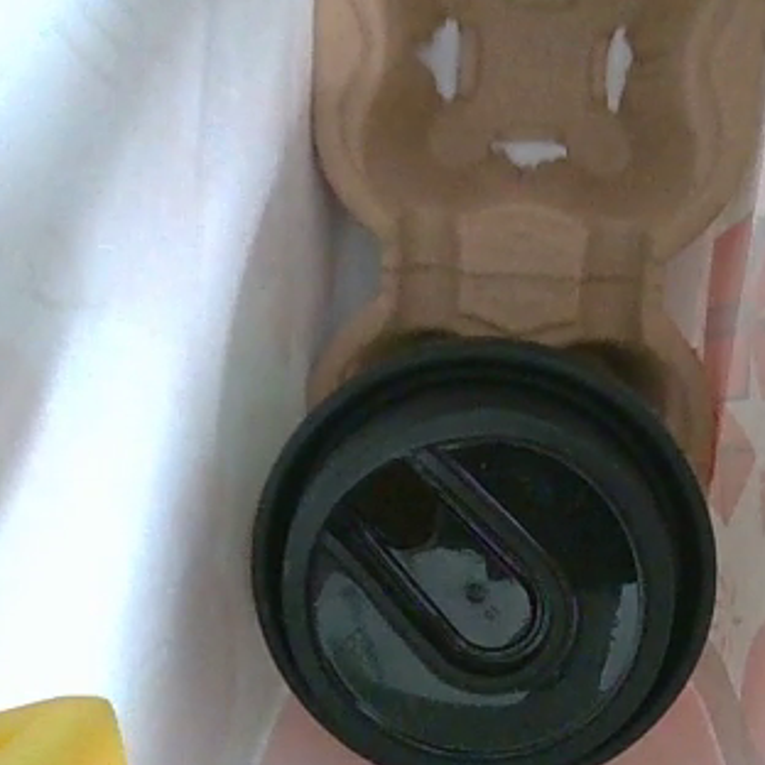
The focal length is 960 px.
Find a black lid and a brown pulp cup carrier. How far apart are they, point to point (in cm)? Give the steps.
Black lid: pixel (484, 545), depth ≈ 17.1 cm
Brown pulp cup carrier: pixel (548, 253), depth ≈ 23.8 cm
Difference in the image plane ≈ 6.4 cm
Depth difference = 23.8 − 17.1 = 6.7 cm
Total distance = √(difference in the image plane² + depth difference²) = √(6.4² + 6.7²) = 9.3 cm
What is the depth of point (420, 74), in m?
0.257
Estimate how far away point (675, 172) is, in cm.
23.5
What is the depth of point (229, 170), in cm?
17.9
